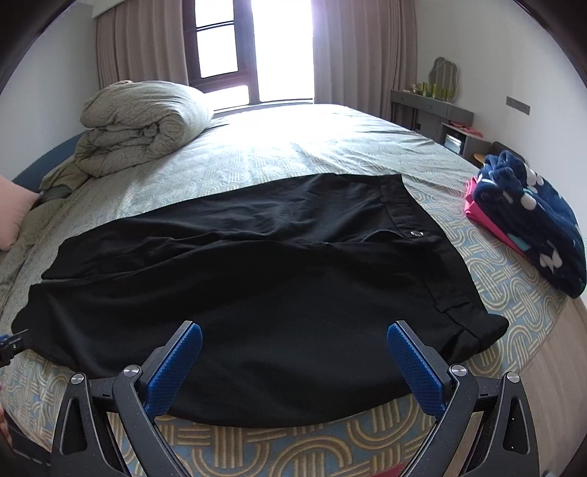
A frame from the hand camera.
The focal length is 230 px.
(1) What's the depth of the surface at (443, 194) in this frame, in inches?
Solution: Estimated at 15 in.
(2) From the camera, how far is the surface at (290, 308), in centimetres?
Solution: Maybe 21 cm.
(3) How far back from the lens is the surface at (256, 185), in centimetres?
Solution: Roughly 40 cm from the viewpoint.
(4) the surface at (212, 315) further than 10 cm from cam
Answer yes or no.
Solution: yes
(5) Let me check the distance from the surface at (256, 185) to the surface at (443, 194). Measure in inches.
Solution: They're about 15 in apart.
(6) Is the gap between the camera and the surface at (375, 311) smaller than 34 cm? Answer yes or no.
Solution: yes
